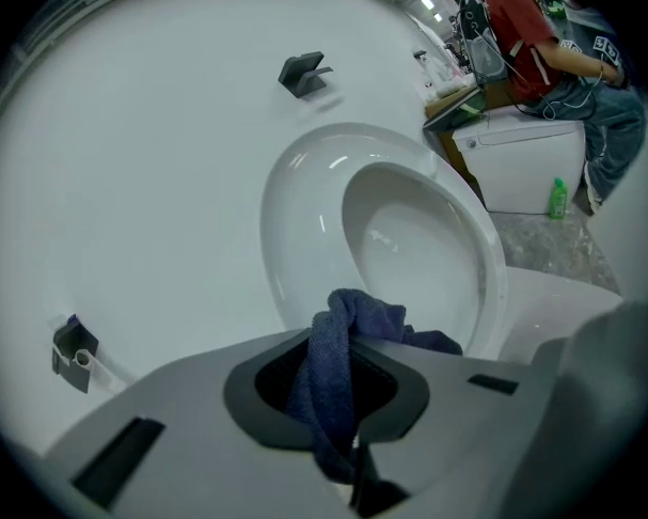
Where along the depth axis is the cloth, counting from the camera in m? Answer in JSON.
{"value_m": 0.107}
